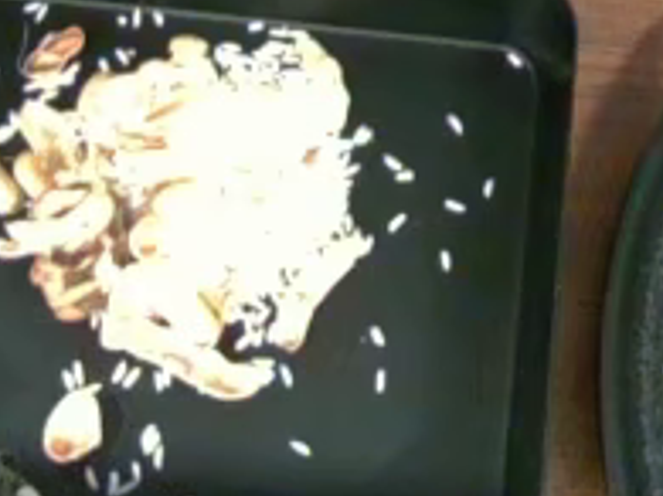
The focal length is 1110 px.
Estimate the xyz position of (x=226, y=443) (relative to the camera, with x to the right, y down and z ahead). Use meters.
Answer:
(-0.028, 0.057, 0.347)

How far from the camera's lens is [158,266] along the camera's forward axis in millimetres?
351

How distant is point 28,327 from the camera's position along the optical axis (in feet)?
1.194

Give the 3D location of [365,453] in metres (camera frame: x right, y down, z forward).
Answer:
(0.012, 0.060, 0.342)

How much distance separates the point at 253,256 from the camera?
358 mm

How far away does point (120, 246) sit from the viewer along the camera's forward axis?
351 millimetres

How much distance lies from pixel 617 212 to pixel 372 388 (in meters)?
0.097

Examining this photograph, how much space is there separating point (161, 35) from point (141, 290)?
9.4 centimetres

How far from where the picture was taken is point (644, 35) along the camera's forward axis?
37.9cm

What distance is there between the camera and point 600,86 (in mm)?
374

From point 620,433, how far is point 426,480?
0.193 ft

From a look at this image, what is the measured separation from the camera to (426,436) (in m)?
0.342

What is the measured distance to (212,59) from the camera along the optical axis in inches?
15.22

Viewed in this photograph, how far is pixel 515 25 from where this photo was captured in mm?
373

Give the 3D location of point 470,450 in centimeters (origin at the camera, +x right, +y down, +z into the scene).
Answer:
(4.3, 6.1, 34.0)

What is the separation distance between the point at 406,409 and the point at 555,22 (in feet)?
0.436

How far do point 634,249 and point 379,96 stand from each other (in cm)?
10.2
